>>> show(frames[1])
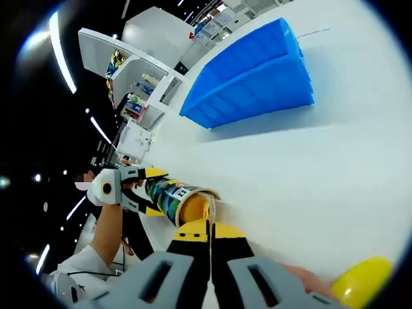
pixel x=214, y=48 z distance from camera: 0.755 metres
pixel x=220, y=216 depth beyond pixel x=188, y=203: 0.037 metres
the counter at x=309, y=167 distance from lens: 0.109 metres
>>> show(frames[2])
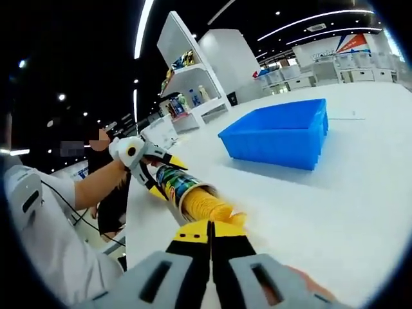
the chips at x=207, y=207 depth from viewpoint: 0.137 metres
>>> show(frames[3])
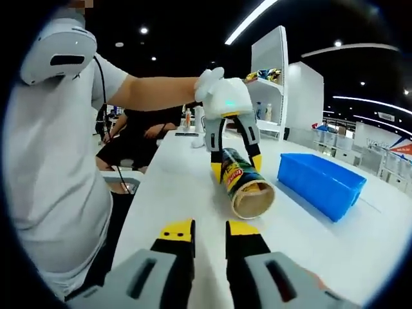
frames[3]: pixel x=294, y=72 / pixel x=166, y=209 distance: 3.424 metres
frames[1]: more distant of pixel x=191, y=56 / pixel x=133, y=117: Pixel x=191, y=56
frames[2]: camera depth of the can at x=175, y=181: 0.223 metres
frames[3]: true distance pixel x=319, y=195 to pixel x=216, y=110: 0.260 metres
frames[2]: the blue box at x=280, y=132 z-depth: 0.184 metres
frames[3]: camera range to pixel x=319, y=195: 0.207 metres
